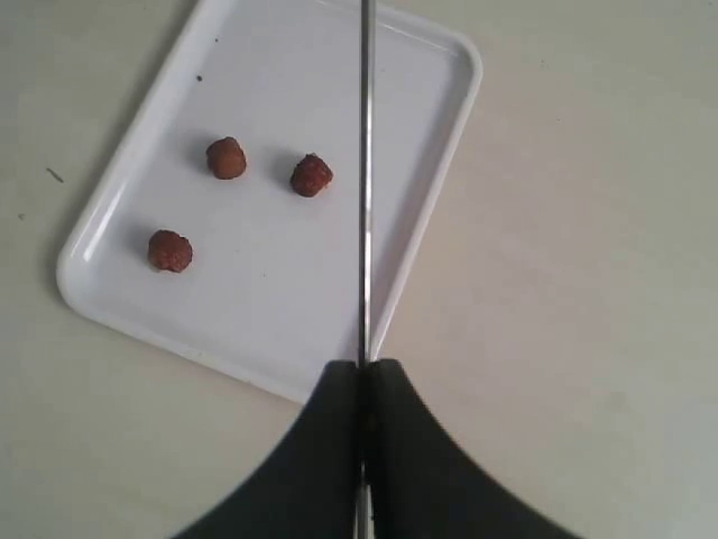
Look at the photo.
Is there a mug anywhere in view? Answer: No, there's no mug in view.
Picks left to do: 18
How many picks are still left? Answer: 18 picks
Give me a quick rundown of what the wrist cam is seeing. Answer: A shallow tray with rounded corners sits at an angle on a pale surface, with a few small round lumpy items in it. A long thin metal rod runs down the view to a dark gripper at the bottom. The right side of the surface is mostly clear.
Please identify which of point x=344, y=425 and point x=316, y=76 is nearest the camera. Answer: point x=344, y=425
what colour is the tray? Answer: White
